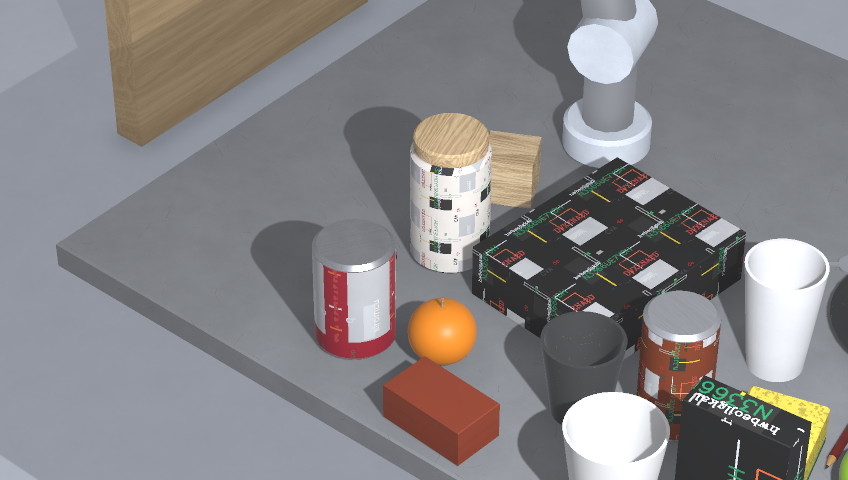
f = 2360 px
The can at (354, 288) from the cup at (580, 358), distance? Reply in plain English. I get 21 centimetres.
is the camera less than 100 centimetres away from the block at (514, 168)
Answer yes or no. No
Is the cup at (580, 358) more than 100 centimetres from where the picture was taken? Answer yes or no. Yes
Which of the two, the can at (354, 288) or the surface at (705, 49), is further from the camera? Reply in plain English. The surface at (705, 49) is further.
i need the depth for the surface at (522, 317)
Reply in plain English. Maybe 216 centimetres.
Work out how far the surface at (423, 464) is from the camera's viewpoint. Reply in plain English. Around 204 centimetres.
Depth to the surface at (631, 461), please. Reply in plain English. Around 198 centimetres.
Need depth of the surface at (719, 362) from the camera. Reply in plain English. About 213 centimetres.
